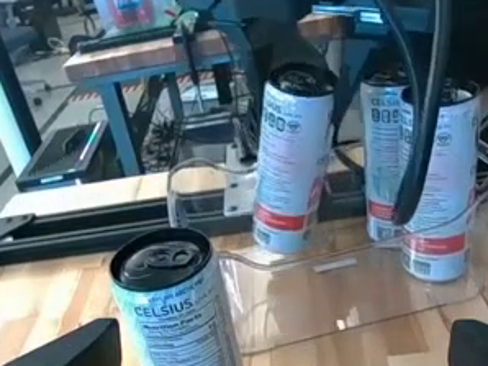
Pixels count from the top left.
**the soda can at (300, 86) how wide
Roughly is fine.**
approximately 2 inches

**Roughly how long would you say the soda can at (300, 86) is? Roughly is fine.**
approximately 6 inches

